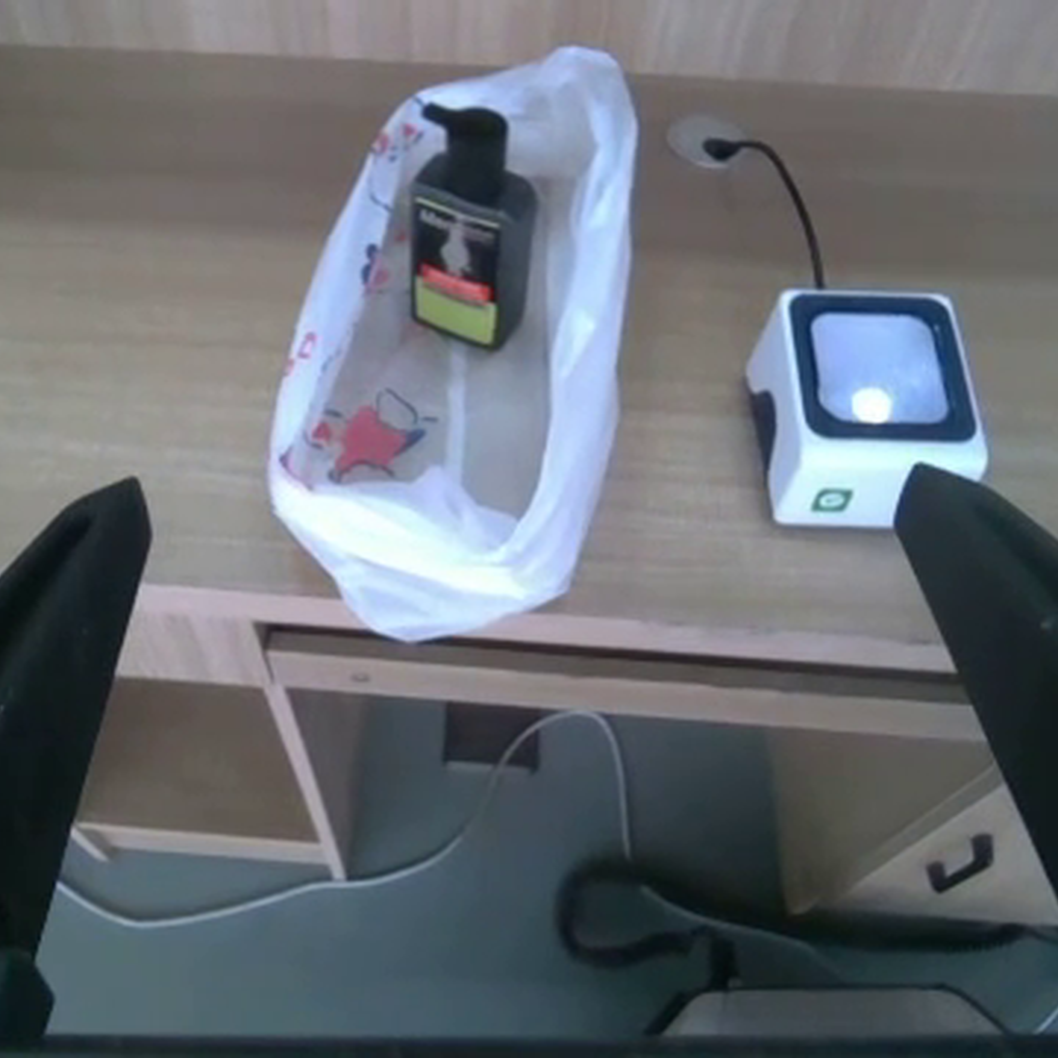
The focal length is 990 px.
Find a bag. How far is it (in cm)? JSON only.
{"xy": [439, 436], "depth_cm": 53.4}
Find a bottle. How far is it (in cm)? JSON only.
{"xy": [471, 201], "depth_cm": 49.7}
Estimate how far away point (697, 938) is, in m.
1.067
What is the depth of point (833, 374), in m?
0.486
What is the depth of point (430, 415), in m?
0.542
